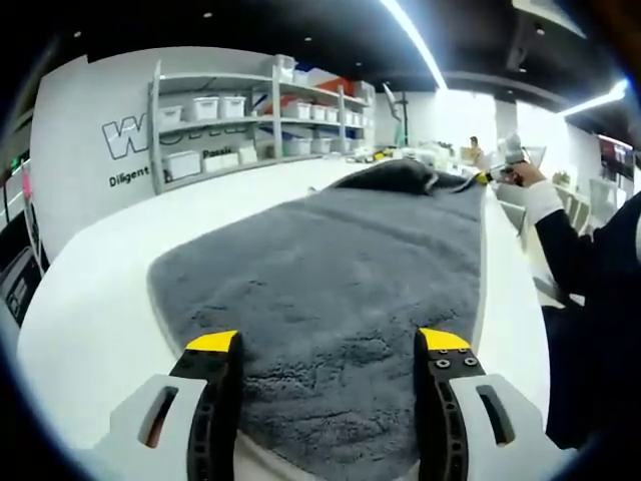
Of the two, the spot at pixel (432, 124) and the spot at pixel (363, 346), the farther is the spot at pixel (432, 124).
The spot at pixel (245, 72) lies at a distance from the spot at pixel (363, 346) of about 352.6 cm.
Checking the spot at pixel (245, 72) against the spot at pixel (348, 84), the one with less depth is the spot at pixel (245, 72).
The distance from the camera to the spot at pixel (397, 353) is 9.9 cm.
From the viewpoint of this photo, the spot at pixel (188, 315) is 13.3 cm away.
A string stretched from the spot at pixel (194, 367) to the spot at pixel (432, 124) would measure 652.7 cm.
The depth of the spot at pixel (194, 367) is 6.9 cm.
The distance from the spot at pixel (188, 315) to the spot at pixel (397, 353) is 14.8 cm.
